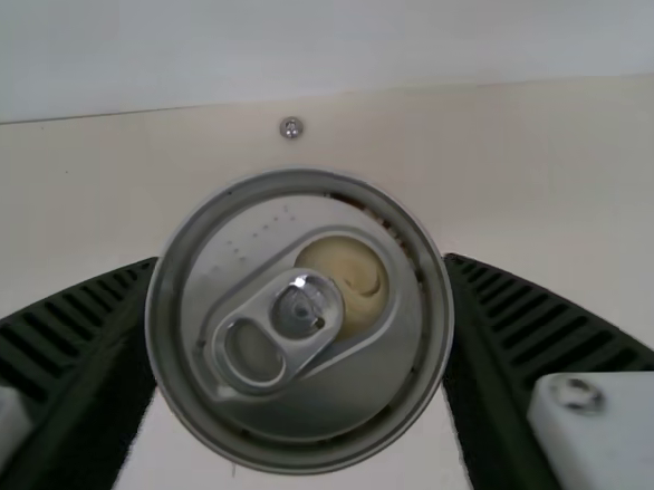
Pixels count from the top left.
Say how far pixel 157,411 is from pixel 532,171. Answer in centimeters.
23.6
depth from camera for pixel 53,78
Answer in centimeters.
21.0
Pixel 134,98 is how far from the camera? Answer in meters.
0.232
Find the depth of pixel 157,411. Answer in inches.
8.4
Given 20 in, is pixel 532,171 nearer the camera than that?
yes
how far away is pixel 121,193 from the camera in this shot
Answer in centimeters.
23.4
